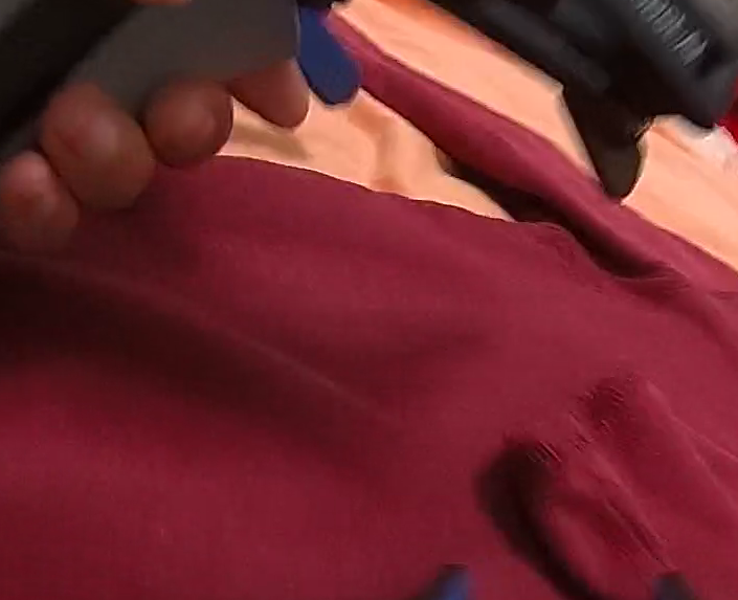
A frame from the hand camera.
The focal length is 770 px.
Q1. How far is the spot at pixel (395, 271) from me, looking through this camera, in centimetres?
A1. It's roughly 30.0 cm from the lens.

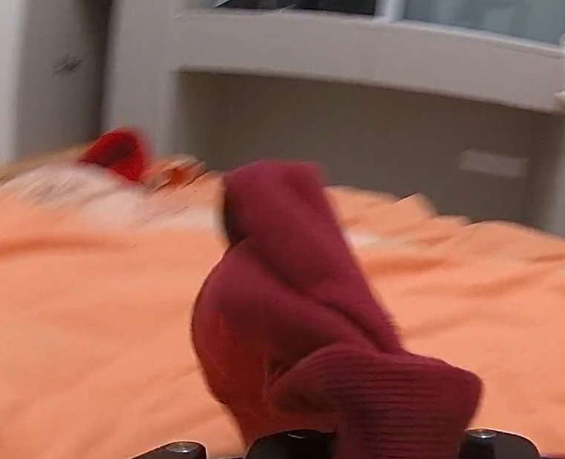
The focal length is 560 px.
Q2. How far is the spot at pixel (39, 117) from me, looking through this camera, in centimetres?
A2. It's roughly 203.7 cm from the lens.

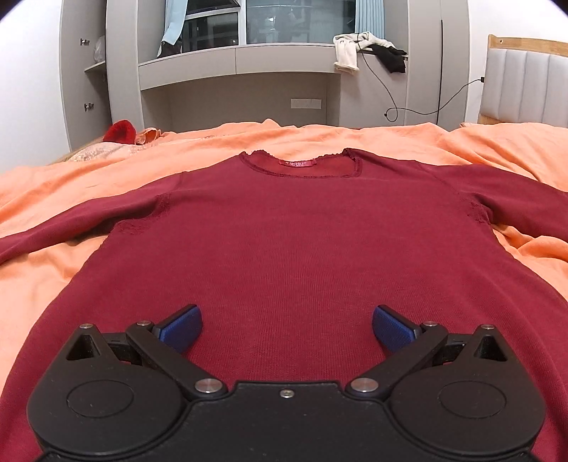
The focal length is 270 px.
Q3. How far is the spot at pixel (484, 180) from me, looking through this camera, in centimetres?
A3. It's roughly 30.7 cm from the lens.

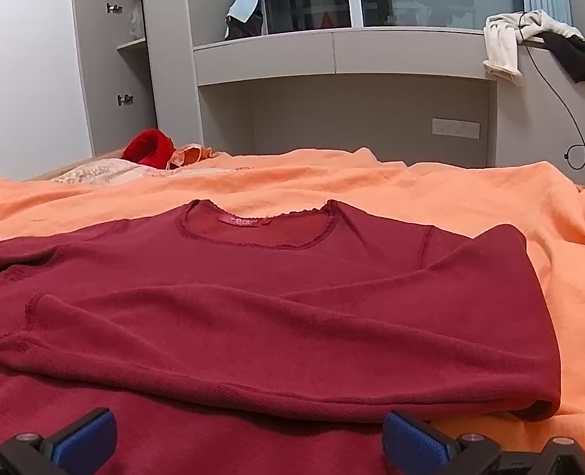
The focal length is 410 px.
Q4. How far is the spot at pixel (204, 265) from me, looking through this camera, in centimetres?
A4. It's roughly 35.2 cm from the lens.

